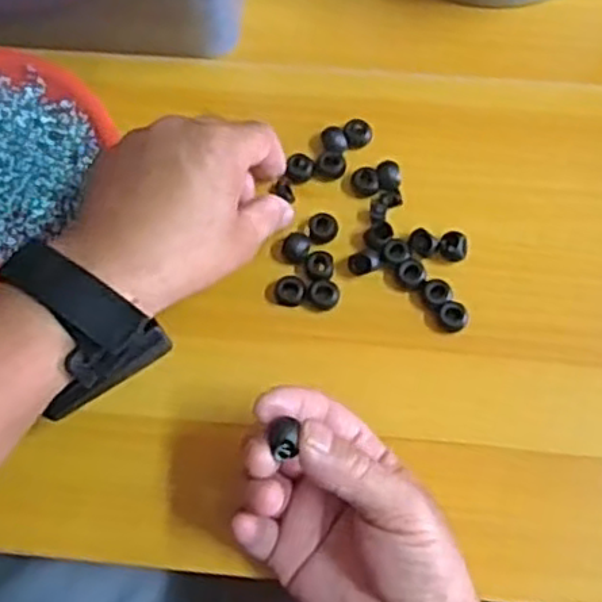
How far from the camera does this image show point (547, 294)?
45.4 centimetres

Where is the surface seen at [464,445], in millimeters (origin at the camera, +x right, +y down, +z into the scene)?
(90, 77, 442)

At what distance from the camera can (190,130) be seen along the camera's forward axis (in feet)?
1.316

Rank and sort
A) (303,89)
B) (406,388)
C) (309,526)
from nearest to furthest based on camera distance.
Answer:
(309,526) → (406,388) → (303,89)

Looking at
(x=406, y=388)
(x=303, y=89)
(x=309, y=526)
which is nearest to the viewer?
(x=309, y=526)

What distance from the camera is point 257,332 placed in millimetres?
461

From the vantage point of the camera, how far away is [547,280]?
1.492 feet

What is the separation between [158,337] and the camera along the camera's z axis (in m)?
0.426

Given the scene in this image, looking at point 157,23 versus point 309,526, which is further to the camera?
point 157,23

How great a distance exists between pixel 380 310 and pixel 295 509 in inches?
4.71

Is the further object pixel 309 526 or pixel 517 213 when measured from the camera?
pixel 517 213

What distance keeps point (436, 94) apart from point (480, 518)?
25.1 centimetres

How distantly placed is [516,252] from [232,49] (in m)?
0.222

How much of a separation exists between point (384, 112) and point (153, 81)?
14.6cm

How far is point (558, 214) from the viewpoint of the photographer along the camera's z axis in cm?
46.1

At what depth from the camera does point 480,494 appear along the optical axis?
437mm

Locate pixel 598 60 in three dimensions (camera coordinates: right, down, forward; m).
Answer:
(0.192, -0.156, 0.499)

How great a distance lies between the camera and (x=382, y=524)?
0.364 m

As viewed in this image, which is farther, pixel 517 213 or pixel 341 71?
pixel 341 71

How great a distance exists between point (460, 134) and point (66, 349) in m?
0.259

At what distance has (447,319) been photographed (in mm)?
448

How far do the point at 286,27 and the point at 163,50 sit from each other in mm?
82

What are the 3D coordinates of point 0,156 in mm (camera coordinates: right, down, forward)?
(-170, -85, 469)
